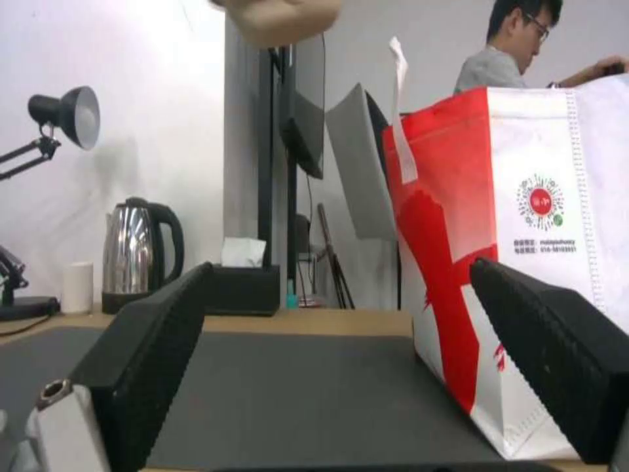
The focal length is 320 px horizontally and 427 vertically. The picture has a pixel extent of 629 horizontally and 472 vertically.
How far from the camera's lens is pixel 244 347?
620mm

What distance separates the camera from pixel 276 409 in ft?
1.34

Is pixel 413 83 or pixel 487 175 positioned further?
pixel 413 83

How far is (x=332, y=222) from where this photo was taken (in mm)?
3519

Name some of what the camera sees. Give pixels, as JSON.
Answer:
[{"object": "beige underside", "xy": [275, 19]}]

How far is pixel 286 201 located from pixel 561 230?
4.494 feet

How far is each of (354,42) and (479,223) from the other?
336.7 centimetres

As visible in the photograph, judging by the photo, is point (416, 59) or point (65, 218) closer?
point (65, 218)

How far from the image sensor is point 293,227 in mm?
1614

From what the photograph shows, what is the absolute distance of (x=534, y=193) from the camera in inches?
12.86

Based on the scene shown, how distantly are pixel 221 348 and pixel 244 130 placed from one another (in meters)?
0.67

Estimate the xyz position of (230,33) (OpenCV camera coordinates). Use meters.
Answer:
(-0.267, -0.481, 1.000)

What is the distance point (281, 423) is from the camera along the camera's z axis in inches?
14.89

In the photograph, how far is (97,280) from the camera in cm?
100.6

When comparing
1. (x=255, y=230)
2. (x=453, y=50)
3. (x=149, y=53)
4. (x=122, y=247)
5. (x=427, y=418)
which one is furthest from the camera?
(x=453, y=50)

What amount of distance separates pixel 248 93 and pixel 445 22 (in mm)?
2779

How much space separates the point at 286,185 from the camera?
63.80 inches

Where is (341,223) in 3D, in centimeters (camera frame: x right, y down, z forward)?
(26.9, -12.6, 351.2)
